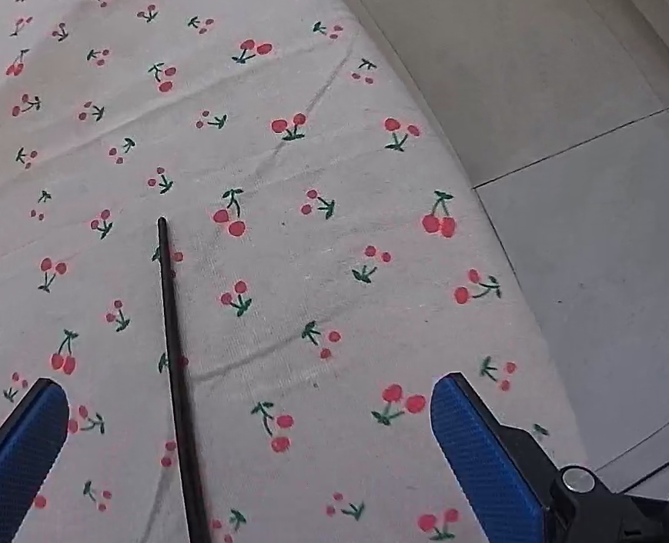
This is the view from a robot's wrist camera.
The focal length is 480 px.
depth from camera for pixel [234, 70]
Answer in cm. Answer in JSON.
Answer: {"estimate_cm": 18.4}
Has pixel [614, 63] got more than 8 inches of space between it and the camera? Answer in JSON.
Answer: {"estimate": true}
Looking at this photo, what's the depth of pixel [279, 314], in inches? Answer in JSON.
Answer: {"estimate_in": 6.3}
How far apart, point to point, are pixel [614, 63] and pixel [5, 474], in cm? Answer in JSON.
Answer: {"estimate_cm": 63.5}
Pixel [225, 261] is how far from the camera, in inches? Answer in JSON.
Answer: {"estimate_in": 6.5}
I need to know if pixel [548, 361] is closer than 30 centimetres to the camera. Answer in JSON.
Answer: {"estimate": true}
